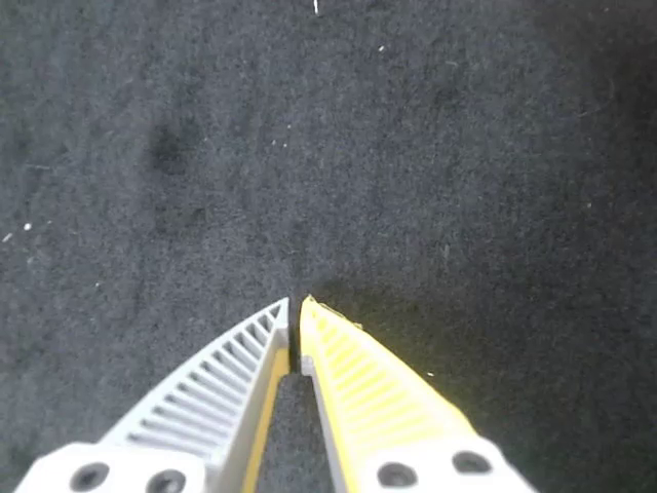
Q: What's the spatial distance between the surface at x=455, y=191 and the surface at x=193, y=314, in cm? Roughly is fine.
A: 9
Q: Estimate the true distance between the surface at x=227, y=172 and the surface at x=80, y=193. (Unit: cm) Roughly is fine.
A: 5
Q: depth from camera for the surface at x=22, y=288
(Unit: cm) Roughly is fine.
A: 15
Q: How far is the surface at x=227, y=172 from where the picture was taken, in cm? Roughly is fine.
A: 14
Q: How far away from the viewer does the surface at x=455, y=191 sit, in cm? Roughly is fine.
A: 14
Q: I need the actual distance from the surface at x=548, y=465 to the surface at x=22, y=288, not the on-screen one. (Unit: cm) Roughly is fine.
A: 16
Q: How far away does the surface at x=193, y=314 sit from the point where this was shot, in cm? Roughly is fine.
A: 14
